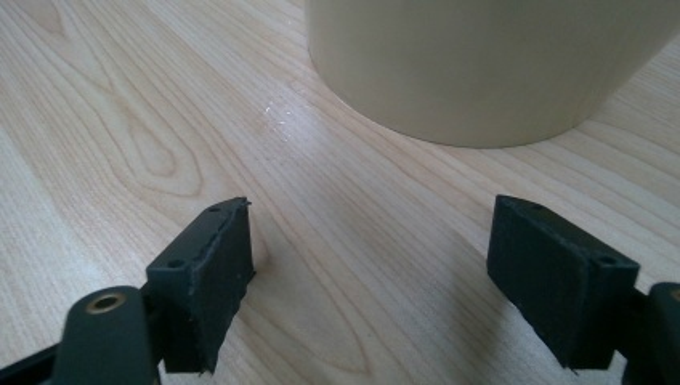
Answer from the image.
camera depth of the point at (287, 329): 9.5 centimetres.
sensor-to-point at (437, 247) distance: 10.7 centimetres.
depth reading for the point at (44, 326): 9.6 centimetres.
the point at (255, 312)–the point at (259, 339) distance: 0.7 centimetres.
